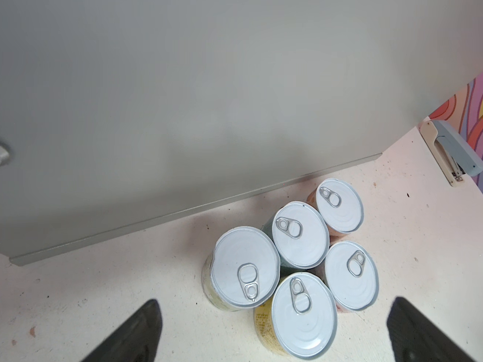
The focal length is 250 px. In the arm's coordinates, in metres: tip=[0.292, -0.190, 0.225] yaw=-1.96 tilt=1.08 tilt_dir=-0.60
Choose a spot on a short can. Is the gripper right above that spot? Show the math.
Short can: pixel (241, 265)
Spot straight below the gripper: (197, 334)
Gap right in the picture ~ 0.027 m
Gap up in the picture ~ 0.054 m
Picture right, in the arm's axes = (cos(yaw), sin(yaw)) = (cos(-1.96), sin(-1.96)) = (-0.379, -0.925)
Picture up, in the arm's axes = (-sin(yaw), cos(yaw)) = (0.925, -0.379)
Move = gap right * picture right + gap up * picture up = 0.027 * (-0.379, -0.925) + 0.054 * (0.925, -0.379) = (0.040, -0.045) m
Target = tip + move = (0.292, -0.190) + (0.040, -0.045) = (0.332, -0.235) m
Distance to move = sqrt(0.040**2 + (-0.045)**2) = 0.060 m
Lined up (within 0.02 m)? 0.060 >= 0.02, so no
